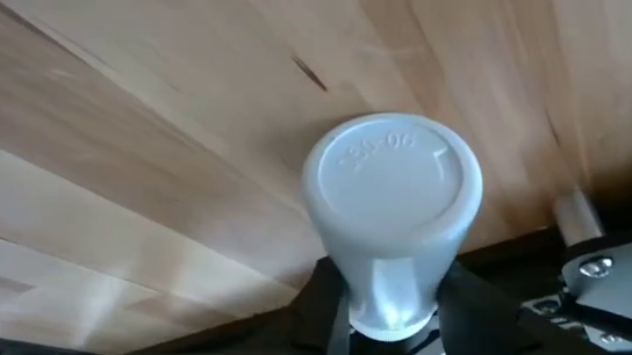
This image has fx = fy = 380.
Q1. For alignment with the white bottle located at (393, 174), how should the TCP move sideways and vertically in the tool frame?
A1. Left: 0.2 in, then up: 1.3 in

